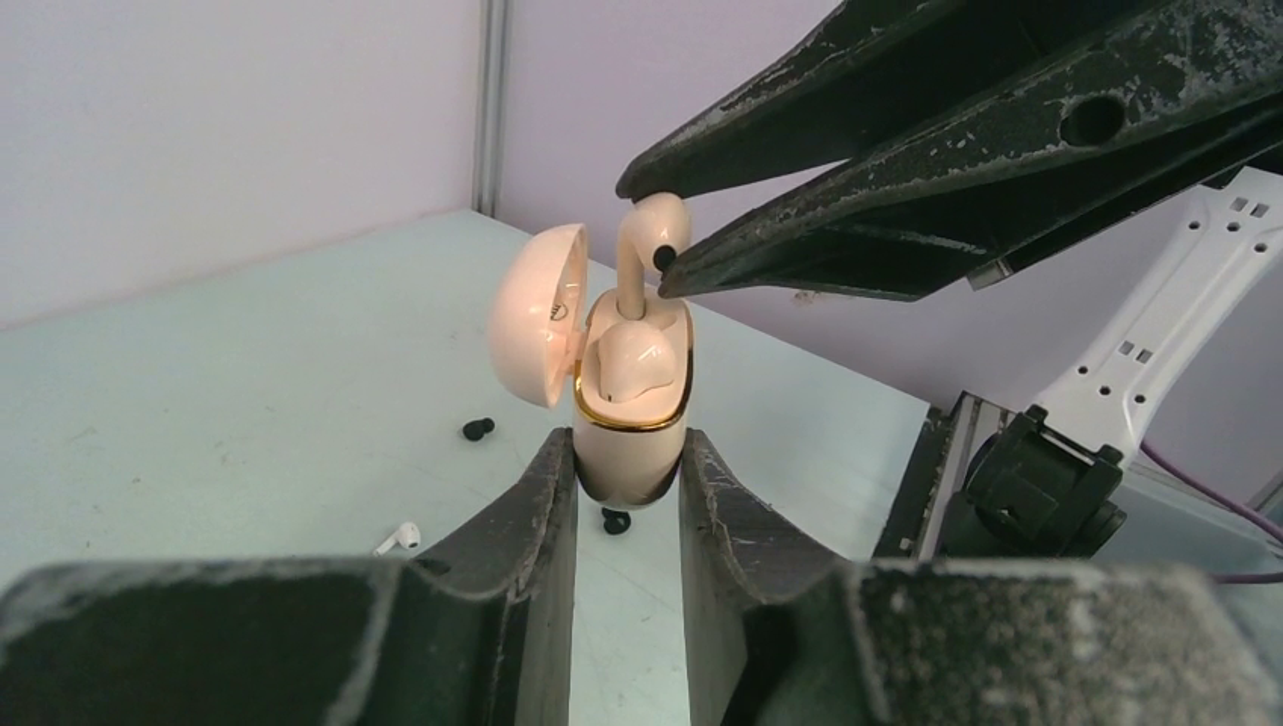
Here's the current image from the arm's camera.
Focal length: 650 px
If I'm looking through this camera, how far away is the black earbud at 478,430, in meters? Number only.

0.545

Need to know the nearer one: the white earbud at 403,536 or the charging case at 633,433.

charging case

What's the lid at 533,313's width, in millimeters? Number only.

17

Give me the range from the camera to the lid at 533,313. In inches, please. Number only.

4.5

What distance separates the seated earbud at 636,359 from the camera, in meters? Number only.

0.117

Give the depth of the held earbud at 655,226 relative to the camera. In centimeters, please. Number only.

12.5

